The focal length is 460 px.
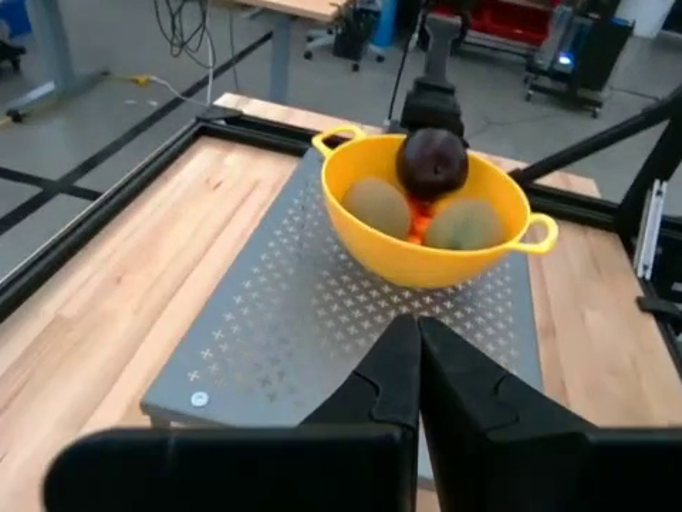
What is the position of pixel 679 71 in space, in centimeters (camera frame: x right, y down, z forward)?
(368.1, -200.3, 470.2)

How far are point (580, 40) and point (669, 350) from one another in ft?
12.567

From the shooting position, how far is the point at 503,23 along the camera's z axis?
13.580 ft

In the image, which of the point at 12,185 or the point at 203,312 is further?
the point at 12,185

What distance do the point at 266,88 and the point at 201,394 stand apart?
10.018 feet

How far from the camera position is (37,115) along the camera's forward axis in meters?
2.461

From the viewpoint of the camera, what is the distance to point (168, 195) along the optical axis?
65.2cm

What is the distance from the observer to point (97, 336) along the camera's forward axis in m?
0.463

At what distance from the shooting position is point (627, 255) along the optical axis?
695mm

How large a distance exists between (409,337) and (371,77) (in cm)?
367.5

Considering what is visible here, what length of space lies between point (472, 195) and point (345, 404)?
0.325 m

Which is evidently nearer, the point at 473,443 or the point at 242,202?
the point at 473,443

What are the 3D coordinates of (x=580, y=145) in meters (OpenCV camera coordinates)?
(0.362, -0.167, 0.669)

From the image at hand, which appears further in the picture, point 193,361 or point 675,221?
point 675,221

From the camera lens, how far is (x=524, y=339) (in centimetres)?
32.0

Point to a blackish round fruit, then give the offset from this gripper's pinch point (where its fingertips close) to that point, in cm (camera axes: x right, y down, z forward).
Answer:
[432, 161], offset (5.1, -9.2, 23.7)

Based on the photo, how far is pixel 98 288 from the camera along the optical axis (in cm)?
51.1

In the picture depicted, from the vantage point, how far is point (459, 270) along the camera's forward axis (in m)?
0.285
